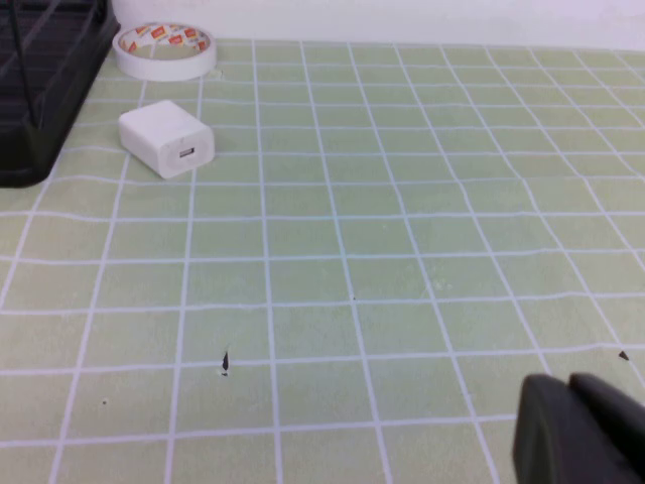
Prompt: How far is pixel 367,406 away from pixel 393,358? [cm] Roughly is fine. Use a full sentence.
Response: From pixel 367,406 to pixel 393,358 it is 3 cm.

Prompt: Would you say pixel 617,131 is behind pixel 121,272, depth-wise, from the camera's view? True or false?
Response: True

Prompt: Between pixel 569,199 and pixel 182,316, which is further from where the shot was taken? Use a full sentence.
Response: Comparing pixel 182,316 with pixel 569,199, the object at greater depth is pixel 569,199.

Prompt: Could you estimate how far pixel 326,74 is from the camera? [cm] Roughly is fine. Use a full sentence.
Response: The distance from the camera to pixel 326,74 is 57 cm.

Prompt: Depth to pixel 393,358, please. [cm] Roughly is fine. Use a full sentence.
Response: Looking through the camera, pixel 393,358 is about 32 cm away.

